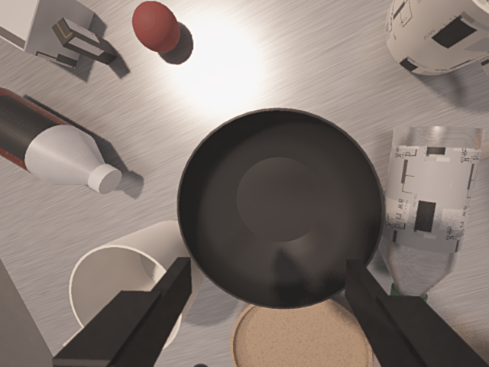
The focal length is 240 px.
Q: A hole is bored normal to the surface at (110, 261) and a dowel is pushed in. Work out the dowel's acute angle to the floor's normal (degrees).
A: about 85°
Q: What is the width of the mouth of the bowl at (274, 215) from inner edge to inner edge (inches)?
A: about 6.9 inches
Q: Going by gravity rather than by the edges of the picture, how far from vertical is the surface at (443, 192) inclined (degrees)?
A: about 84°
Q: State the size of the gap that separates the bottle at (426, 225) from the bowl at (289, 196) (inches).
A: about 0.5 inches
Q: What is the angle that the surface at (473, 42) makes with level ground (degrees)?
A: about 89°
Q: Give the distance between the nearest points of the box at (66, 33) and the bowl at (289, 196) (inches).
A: about 5.8 inches
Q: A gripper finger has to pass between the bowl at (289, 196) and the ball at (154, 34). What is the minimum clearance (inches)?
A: about 4.0 inches
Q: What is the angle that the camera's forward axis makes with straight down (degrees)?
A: about 15°
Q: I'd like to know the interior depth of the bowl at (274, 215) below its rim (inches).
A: about 2.1 inches
